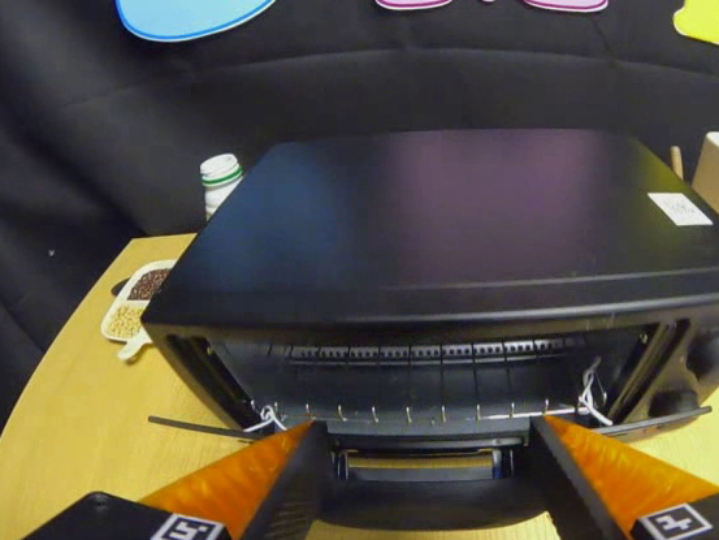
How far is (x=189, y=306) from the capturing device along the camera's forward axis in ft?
0.630

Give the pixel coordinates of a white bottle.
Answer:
(221, 181)

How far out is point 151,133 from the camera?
0.631 metres

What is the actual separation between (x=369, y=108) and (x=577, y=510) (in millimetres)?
640

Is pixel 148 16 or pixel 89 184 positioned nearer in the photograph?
pixel 148 16

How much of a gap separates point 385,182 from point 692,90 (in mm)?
712

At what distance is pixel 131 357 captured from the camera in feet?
1.388

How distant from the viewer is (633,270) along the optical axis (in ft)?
0.535

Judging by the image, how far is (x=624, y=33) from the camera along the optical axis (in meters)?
0.485

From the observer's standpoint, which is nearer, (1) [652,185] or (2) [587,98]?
(1) [652,185]

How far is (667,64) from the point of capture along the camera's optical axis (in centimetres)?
50.8

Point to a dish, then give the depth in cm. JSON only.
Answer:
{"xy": [129, 309], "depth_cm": 47.7}

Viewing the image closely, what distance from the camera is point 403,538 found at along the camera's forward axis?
0.242 meters

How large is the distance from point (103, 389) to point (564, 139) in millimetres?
529

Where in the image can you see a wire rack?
(420, 383)

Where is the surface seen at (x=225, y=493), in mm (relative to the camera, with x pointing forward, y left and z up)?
(98, 39, -69)

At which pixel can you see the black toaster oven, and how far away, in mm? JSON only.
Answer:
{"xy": [459, 272], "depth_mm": 182}

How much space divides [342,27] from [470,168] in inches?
17.04

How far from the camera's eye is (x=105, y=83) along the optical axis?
1.838 ft

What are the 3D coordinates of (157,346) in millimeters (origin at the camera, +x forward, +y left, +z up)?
(199, 105, -45)

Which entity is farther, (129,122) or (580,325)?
(129,122)
